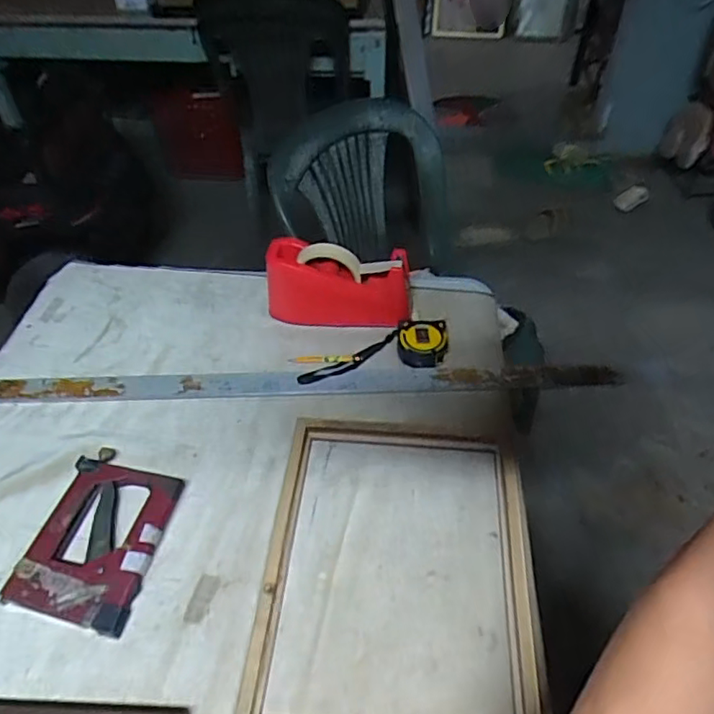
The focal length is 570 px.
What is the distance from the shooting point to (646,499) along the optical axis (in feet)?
4.48

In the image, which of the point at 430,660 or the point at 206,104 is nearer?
the point at 430,660

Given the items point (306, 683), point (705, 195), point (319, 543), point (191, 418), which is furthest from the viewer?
point (705, 195)

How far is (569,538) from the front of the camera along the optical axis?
126.7cm

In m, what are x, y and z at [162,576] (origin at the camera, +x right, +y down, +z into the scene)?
(-0.203, 0.229, 0.599)

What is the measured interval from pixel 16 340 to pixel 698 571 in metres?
0.84

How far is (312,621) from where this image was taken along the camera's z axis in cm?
56.4

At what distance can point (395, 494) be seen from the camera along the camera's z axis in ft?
2.15

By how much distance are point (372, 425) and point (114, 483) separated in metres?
0.31

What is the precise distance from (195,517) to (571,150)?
99.83 inches

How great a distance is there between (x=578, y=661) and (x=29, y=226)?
1681mm

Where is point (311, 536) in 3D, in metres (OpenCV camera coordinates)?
(-0.049, 0.194, 0.622)

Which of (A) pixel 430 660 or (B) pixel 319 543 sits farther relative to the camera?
(B) pixel 319 543

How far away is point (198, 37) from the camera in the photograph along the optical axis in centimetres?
165.8

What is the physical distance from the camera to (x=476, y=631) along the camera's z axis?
55.4 centimetres

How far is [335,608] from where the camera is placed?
572mm

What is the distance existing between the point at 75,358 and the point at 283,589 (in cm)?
45.2

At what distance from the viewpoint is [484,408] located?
28.79 inches

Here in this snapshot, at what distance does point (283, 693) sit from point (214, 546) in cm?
16.6

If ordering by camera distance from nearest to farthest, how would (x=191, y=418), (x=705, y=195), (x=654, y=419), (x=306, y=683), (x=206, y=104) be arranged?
(x=306, y=683) → (x=191, y=418) → (x=654, y=419) → (x=206, y=104) → (x=705, y=195)

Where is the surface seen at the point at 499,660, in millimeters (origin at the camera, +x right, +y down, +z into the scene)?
(132, 281, 532)

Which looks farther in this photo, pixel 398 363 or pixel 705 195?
pixel 705 195

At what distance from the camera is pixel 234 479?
0.68m
